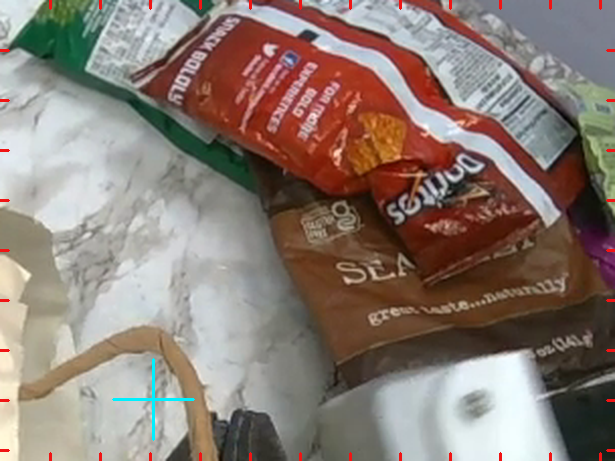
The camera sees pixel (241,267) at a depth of 18.3 inches.
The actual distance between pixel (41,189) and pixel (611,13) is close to 18.5 inches.
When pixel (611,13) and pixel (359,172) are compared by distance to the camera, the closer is pixel (359,172).
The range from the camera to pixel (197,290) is 17.6 inches.
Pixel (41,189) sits 17.7 inches from the camera.
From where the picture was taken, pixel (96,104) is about 19.5 inches away.
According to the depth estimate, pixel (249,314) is 17.7 inches from the camera.
